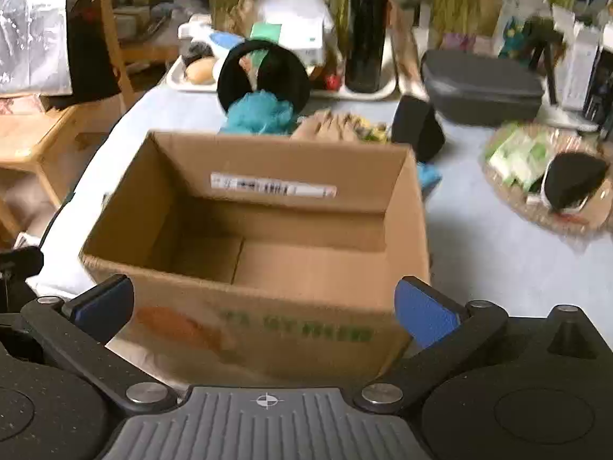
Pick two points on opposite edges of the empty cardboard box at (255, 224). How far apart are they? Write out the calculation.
True span ~ 22.5 cm
Edges: (250, 373), (259, 137)
Span in the image = sqrt((259 - 250)**2 + (373 - 137)**2) = 236 px
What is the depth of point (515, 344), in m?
0.069
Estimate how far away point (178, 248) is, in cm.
46.0
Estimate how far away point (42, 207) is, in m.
1.160
